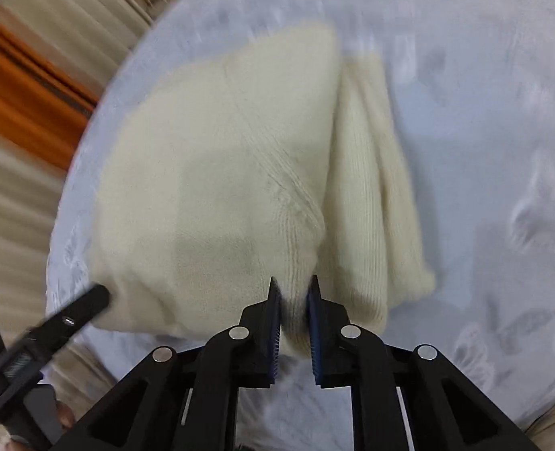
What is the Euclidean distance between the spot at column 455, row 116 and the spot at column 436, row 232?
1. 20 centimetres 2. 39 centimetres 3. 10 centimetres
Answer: 3
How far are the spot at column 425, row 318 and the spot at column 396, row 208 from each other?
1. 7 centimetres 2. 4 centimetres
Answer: 1
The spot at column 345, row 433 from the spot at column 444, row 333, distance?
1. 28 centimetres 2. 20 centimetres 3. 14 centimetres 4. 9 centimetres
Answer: 4
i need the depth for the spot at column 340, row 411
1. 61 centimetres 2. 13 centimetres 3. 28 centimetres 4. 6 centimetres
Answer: 2
